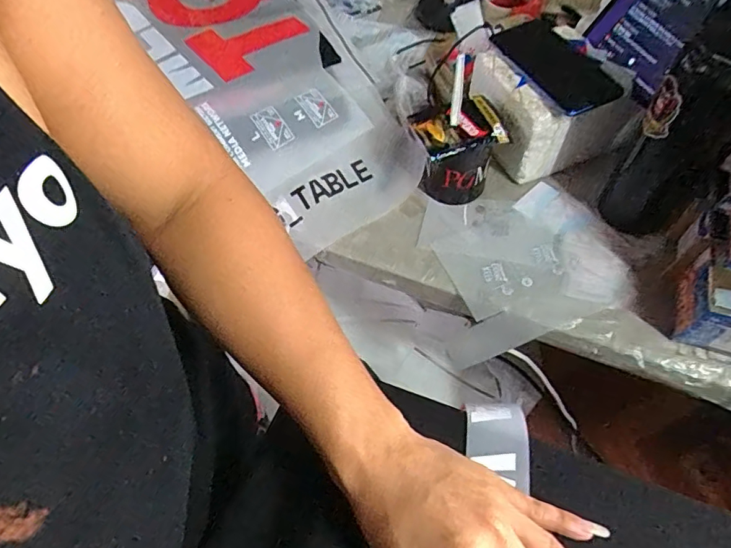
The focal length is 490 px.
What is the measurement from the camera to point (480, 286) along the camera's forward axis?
569mm

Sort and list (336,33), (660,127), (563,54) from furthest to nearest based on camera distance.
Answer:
(336,33) > (563,54) > (660,127)

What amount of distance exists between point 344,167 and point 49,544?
0.513 metres

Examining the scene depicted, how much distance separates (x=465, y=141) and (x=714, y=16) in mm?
248

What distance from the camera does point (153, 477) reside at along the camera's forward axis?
266mm

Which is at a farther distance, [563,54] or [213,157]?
[563,54]

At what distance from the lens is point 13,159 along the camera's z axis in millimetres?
162

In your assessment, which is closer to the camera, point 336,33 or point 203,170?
point 203,170

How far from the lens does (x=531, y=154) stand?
0.607 metres

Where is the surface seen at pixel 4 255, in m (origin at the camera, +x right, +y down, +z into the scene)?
(-0.119, -0.006, 0.163)

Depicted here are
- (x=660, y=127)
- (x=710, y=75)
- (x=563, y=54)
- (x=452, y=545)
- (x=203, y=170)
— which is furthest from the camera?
(x=563, y=54)

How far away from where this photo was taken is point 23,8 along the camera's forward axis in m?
0.186

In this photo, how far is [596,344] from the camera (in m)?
0.534

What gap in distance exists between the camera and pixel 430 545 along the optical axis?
0.265 metres

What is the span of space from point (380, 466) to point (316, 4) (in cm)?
72.7

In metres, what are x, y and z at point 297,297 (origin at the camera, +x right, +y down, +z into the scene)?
(-0.044, 0.015, 0.319)

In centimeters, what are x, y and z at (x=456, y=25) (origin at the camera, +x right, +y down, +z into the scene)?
(14.1, -38.3, 76.3)

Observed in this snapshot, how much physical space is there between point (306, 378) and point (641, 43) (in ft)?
1.822

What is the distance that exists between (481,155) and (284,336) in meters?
0.372

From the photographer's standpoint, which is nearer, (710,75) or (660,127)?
(710,75)

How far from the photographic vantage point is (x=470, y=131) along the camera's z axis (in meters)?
0.582

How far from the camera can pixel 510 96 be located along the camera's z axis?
582 millimetres

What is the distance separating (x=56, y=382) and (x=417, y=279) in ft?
1.418
